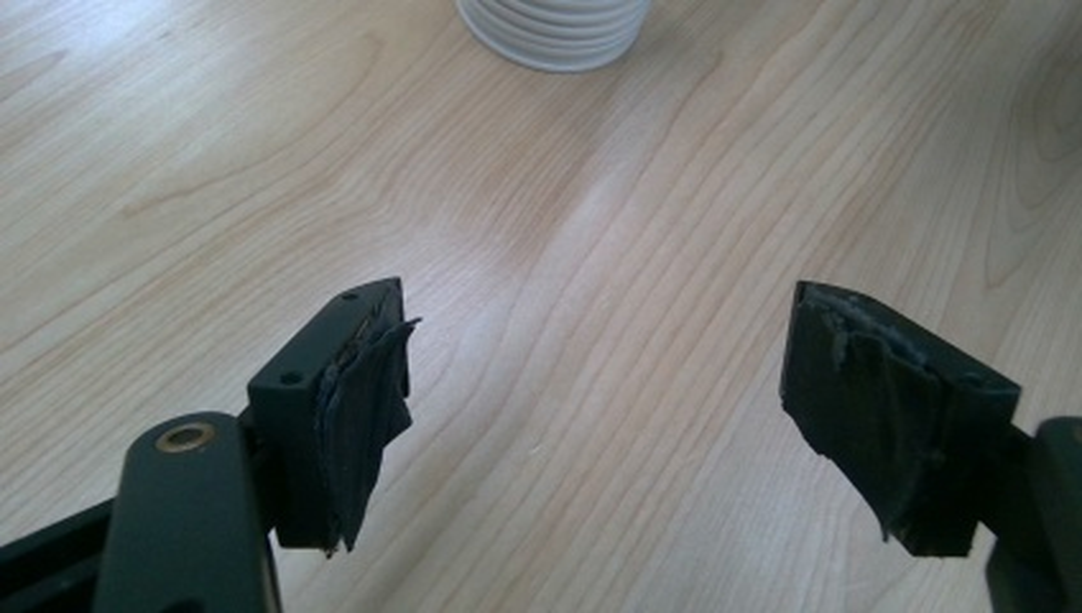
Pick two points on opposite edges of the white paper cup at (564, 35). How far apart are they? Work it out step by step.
Physical size ≈ 5.7 cm
Opposite edges: (475, 35), (636, 35)
Size in the image = 636 − 475 = 161 px
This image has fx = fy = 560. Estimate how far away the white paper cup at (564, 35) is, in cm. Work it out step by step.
Distance = focal length × physical size ÷ size in the image = 560 × 5.7 ÷ 161 = 19.8 cm
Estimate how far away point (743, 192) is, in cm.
19.2
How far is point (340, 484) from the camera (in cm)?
6.3
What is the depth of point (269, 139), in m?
0.169
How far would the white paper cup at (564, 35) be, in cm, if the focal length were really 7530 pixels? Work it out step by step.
Distance = focal length × physical size ÷ size in the image = 7530 × 5.7 ÷ 161 = 266.6 cm
